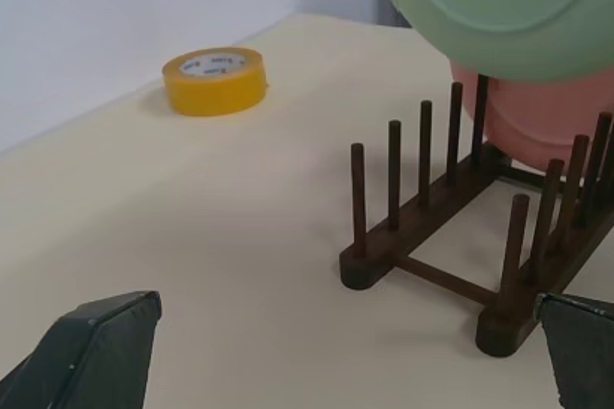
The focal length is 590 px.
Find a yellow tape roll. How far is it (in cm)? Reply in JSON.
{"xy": [214, 79], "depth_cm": 58.8}
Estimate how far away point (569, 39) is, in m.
0.288
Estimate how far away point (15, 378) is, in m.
0.068
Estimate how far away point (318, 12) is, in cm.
88.8
